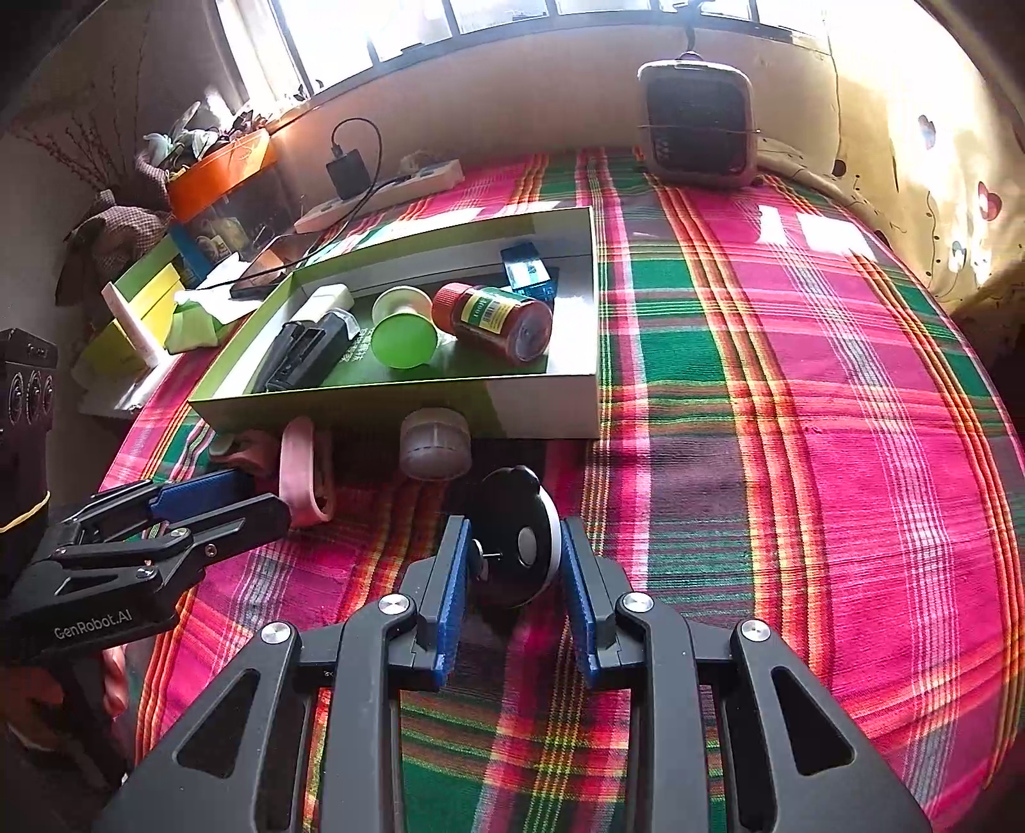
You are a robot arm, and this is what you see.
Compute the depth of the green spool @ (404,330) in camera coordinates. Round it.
19 centimeters

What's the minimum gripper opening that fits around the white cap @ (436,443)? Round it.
3 centimeters

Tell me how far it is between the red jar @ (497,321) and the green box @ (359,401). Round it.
7 centimeters

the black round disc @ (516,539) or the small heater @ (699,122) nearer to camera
the black round disc

